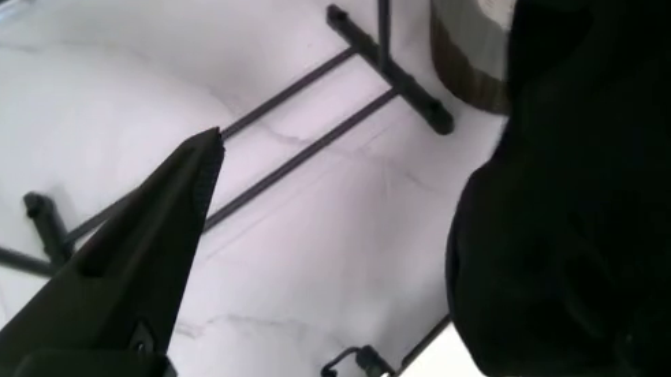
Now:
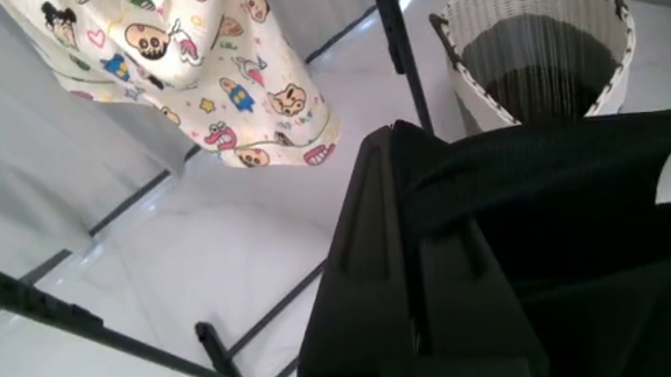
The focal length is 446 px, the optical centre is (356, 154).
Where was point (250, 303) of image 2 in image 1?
[110, 177]
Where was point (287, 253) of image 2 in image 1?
[169, 119]
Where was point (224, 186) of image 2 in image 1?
[93, 23]
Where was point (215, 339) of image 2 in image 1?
[52, 217]
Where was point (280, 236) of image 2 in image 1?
[163, 98]
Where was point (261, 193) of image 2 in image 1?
[144, 39]
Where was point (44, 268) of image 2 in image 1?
out of view
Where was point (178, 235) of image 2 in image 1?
[18, 78]
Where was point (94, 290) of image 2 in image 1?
out of view
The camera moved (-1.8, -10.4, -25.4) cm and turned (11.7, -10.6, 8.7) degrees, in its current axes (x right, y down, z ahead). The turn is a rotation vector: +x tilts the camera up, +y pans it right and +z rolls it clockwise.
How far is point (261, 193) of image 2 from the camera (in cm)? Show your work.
Same point in image 1: (144, 39)
Lens distortion: small
With the camera's turn undone = (144, 39) rotated by (-11.7, 10.6, -8.7) degrees = (235, 161)
Shift in y = 161 - 193 = -32 px
Pixels from centre = 161 - 154 = 7 px
Depth = (focal length · move down - pixels from centre · move ahead) / shift = (446 · (-10.4) - 7 · (-25.4)) / (-32) = (-4638.4 - (-177.8)) / (-32) = -4460.6 / (-32) = 139.4 cm
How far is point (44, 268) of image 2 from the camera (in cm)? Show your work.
Same point in image 1: out of view, so can't triangulate
Depth by eye ≈ 141.1 cm
